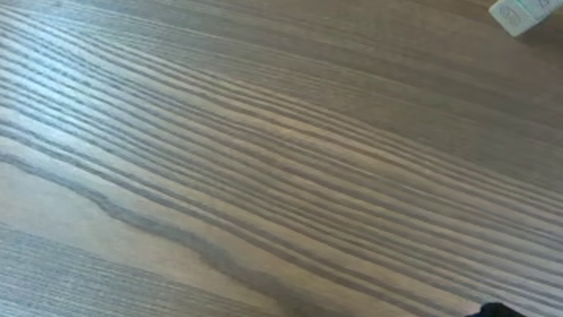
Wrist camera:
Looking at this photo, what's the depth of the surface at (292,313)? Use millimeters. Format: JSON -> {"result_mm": 358}
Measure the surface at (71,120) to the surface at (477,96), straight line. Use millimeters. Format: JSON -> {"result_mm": 300}
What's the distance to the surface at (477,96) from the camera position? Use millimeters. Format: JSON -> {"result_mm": 397}
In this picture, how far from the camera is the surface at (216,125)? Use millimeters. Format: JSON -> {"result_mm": 371}
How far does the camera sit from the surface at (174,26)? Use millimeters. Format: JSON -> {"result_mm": 378}
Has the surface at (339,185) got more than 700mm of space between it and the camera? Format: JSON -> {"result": false}
